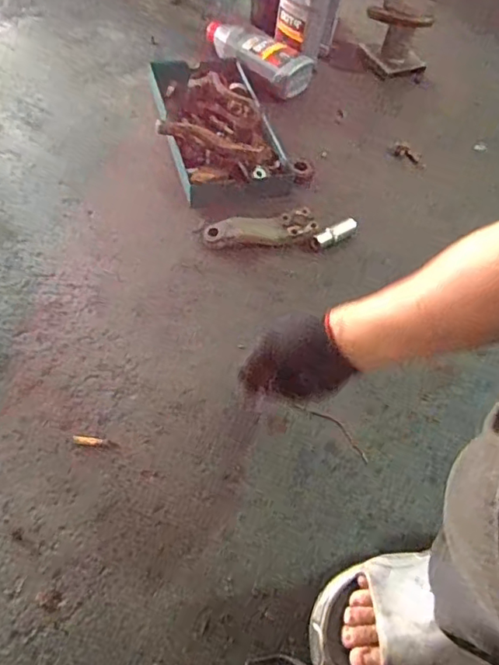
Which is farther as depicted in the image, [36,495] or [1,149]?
[1,149]

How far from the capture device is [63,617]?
54.9cm

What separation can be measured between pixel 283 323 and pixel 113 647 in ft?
1.49

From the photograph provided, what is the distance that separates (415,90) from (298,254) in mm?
611

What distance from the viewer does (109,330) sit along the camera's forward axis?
75.7 cm

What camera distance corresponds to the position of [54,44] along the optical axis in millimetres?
1180

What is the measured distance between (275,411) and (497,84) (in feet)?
3.30

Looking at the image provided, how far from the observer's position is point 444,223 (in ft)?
3.11

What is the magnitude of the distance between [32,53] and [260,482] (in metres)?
1.04

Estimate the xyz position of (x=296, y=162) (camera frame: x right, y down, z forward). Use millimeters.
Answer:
(84, -306, 971)

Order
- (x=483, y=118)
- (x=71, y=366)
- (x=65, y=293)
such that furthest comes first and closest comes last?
(x=483, y=118) → (x=65, y=293) → (x=71, y=366)

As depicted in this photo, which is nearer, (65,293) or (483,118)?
(65,293)

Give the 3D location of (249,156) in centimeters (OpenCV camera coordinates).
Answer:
(0.1, -30.7, 93.9)

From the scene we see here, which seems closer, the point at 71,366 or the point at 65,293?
the point at 71,366

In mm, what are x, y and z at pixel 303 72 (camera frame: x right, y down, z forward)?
(110, -532, 1105)

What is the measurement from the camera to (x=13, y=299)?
0.77 metres

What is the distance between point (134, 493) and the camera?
2.078 feet

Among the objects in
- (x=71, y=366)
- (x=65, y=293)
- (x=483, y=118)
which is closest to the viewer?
(x=71, y=366)

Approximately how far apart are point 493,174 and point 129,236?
2.275 ft

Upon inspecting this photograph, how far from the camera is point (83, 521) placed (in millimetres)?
608

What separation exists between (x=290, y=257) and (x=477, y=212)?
0.38m

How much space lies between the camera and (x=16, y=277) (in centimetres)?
79.6

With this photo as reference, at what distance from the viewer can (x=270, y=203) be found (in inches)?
37.02
